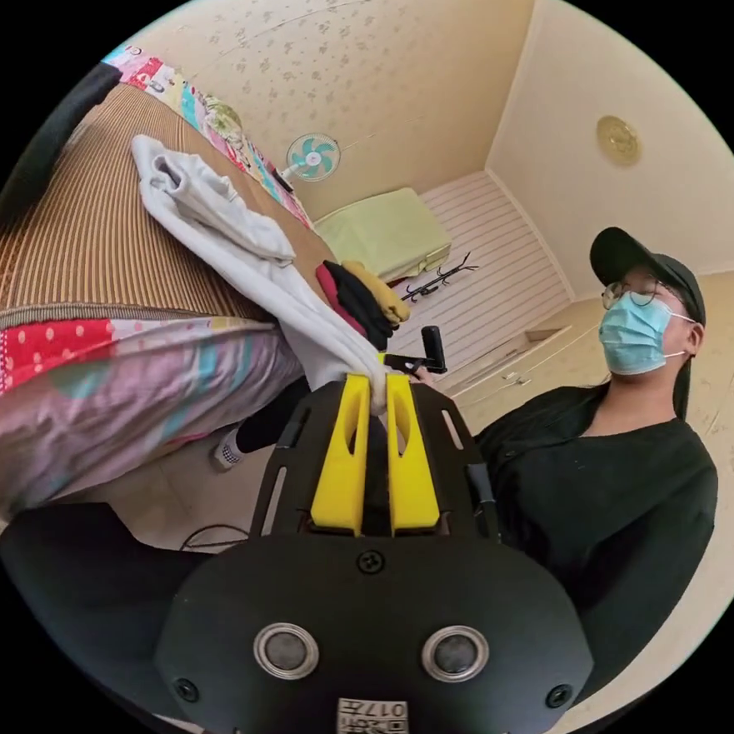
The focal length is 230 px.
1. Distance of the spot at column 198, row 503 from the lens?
approx. 0.751 m
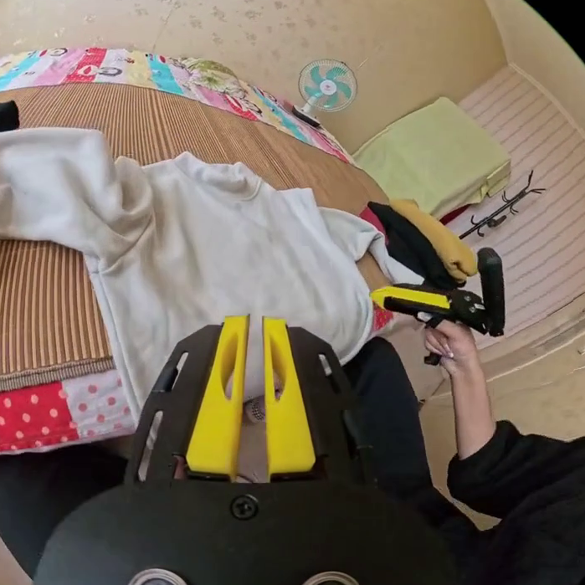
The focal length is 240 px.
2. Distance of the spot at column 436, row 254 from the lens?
approx. 0.818 m
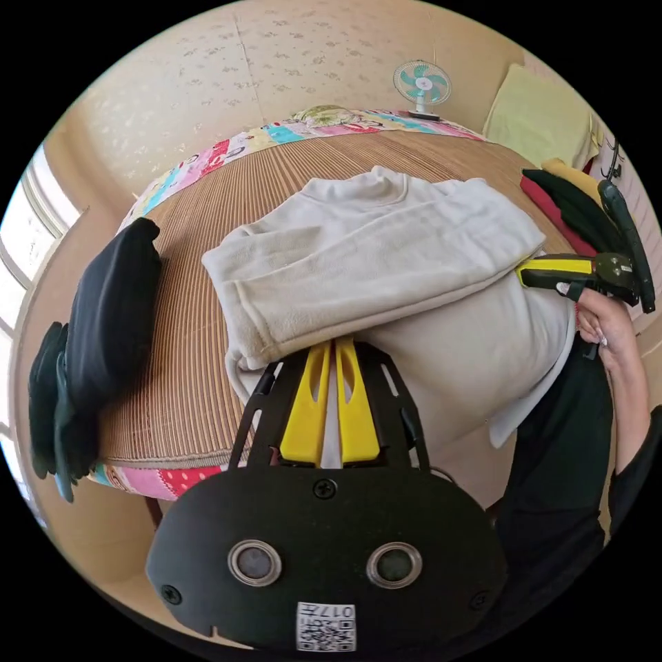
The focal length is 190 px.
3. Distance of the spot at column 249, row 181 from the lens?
approx. 0.439 m
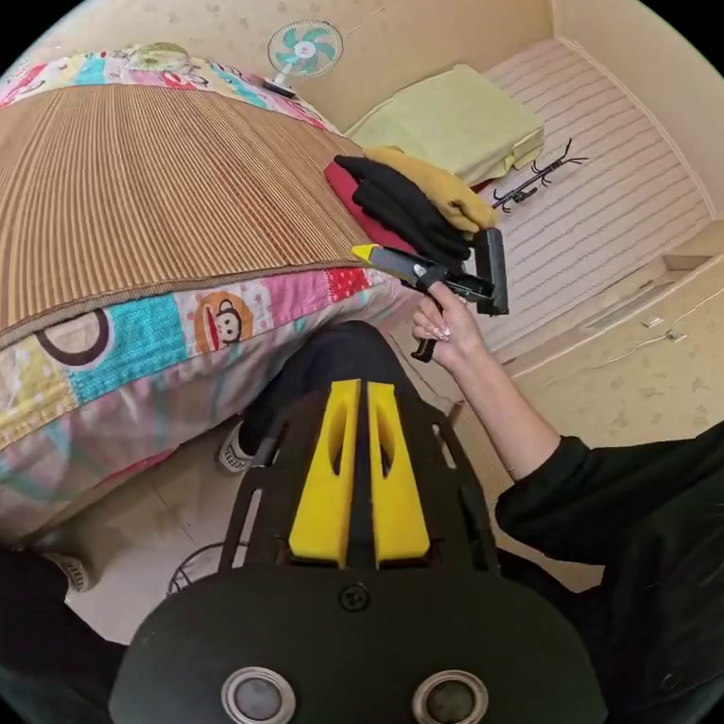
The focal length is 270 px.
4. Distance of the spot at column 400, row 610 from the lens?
approx. 0.039 m
